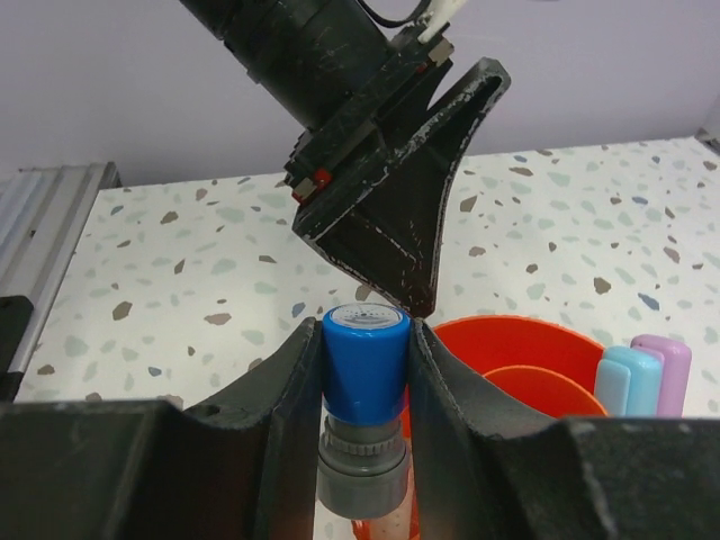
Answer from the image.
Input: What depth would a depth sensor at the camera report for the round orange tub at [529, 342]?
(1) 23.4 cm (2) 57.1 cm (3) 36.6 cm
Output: 1
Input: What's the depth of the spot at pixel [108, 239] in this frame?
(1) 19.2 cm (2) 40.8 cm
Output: 2
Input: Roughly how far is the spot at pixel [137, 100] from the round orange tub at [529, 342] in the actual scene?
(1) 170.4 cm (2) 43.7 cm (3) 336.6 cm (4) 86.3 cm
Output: 2
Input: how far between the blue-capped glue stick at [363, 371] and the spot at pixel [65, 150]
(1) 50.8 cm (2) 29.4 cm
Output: 1
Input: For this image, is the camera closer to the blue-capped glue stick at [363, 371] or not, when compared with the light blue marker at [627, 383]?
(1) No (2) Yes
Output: 2
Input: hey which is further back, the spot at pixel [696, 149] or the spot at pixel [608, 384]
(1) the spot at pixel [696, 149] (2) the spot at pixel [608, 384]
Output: 1
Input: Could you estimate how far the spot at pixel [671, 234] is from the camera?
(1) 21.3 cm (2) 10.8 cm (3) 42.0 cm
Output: 3
